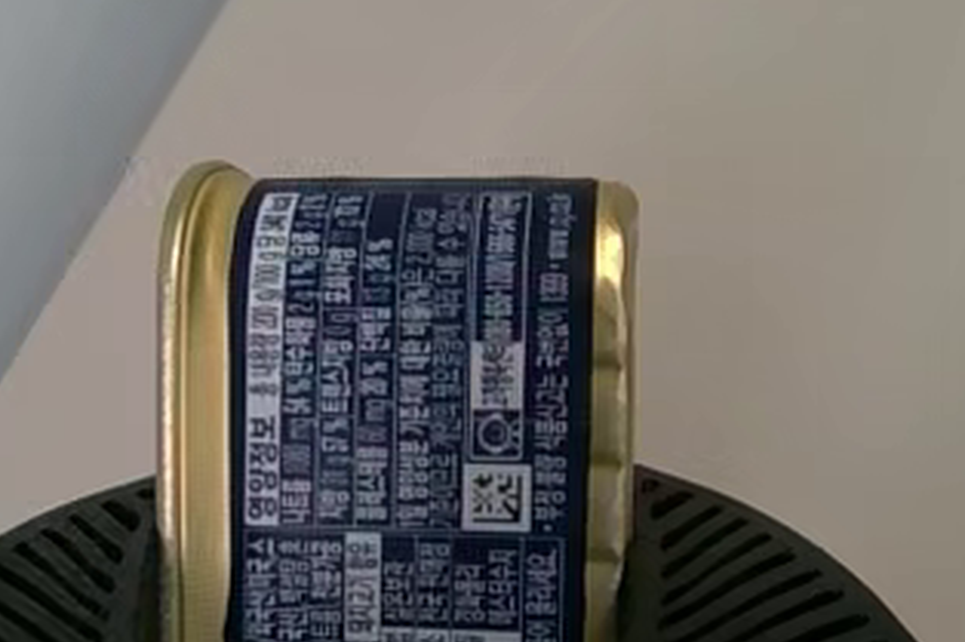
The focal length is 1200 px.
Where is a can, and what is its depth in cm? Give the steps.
Location: (397, 468)
Edges: (160, 576), (615, 582)
Size in the image = sqrt((615 - 160)^2 + (582 - 576)^2) = 455 px
True size ≈ 4.4 cm
Distance from the camera = focal length * true size / size in the image = 1200 * 4.4 / 455 = 11.6 cm
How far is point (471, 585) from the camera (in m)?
0.11
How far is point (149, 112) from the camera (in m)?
0.50
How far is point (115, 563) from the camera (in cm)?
11.5
